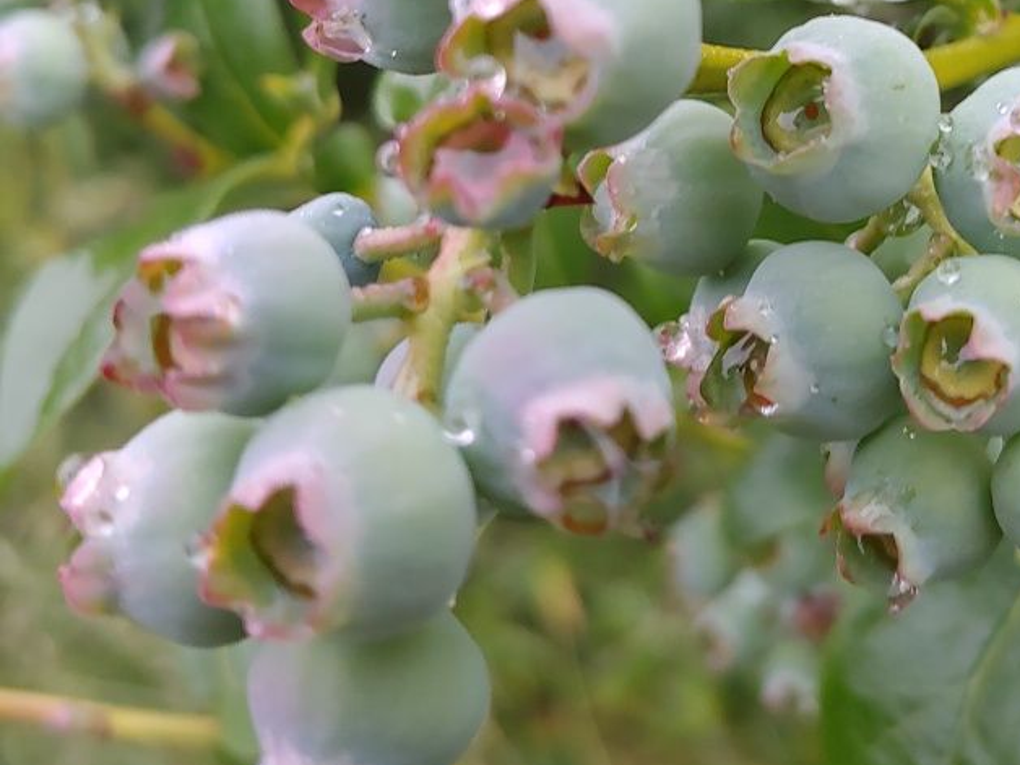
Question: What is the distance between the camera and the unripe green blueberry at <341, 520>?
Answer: About 4.1 in.

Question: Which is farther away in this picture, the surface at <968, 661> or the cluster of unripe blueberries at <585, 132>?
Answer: The surface at <968, 661>.

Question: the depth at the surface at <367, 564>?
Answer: About 4.1 in.

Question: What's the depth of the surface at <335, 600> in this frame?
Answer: About 4.1 in.

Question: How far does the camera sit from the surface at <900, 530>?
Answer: About 4.8 in.

